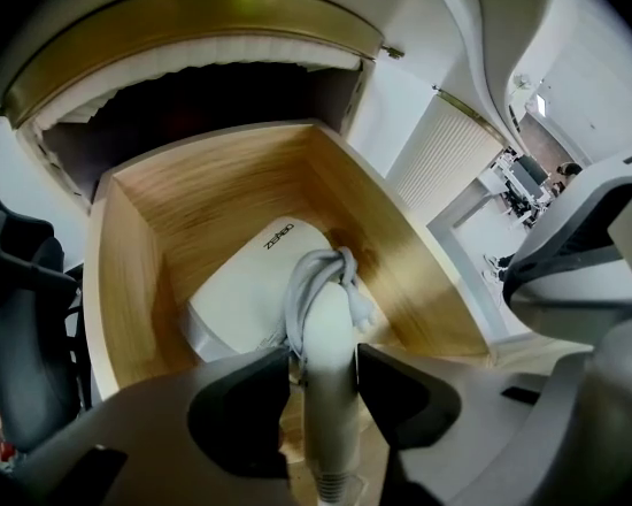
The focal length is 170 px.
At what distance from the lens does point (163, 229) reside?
153 mm

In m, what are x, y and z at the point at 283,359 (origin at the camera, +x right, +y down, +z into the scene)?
(-0.016, 0.051, 0.074)

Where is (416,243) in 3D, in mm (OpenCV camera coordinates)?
(72, -8, 113)

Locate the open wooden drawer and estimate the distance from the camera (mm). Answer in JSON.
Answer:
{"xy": [194, 189], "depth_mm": 152}

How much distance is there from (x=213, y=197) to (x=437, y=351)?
279 millimetres

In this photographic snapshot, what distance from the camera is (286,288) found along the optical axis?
96 mm

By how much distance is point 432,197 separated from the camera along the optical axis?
0.544m

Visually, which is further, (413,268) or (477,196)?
(477,196)

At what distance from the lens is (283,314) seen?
0.094m

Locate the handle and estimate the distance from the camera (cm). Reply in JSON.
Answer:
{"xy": [330, 339], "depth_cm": 8.1}

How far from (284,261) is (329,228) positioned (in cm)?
11.0

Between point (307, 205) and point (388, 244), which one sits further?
point (307, 205)

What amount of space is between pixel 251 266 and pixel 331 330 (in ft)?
0.196

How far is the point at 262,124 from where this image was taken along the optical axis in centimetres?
14.4

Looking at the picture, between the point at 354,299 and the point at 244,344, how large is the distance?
7.5cm

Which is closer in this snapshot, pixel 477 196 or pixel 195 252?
pixel 195 252

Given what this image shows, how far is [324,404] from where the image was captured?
67 mm

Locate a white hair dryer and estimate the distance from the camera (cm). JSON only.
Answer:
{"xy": [255, 291], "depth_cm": 9.7}

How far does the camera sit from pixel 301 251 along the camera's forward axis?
4.24 inches

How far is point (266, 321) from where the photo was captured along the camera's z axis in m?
0.094
